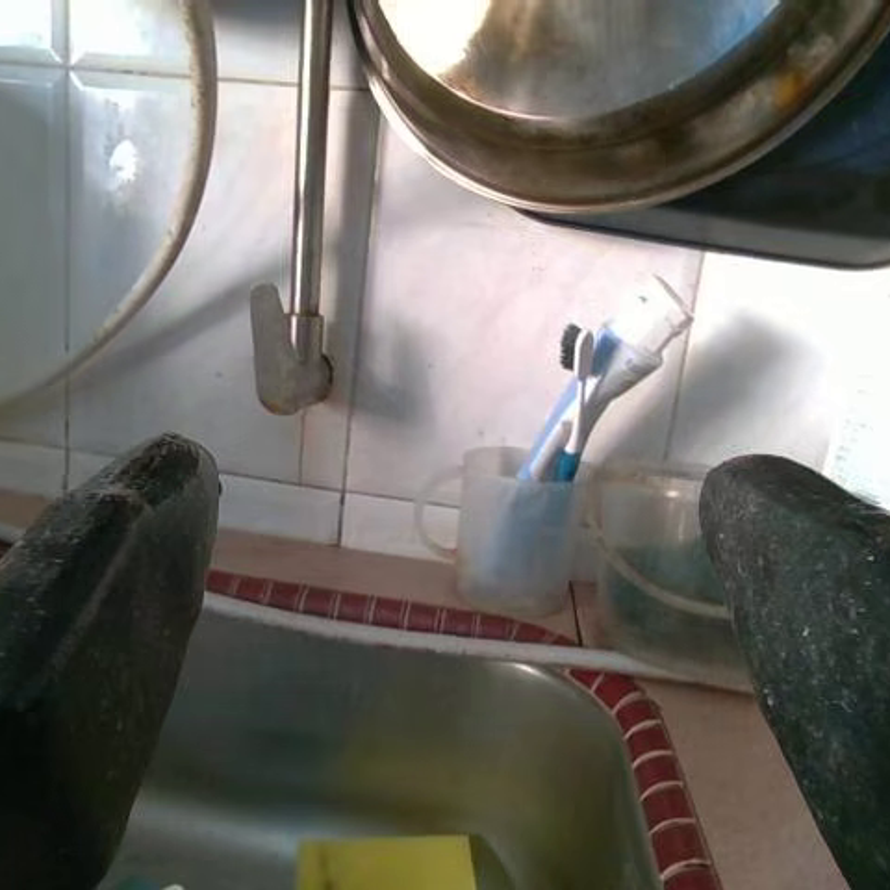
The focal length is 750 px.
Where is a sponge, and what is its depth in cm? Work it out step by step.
Pixel: (386, 863)
Endpoints: (299, 863), (471, 863)
Apparent size = 471 − 299 = 172 px
Real size ≈ 9.0 cm
Distance from the camera = focal length × real size ÷ apparent size = 750 × 9.0 ÷ 172 = 39.2 cm
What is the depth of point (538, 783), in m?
0.361
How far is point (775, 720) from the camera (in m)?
0.083
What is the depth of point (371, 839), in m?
0.396
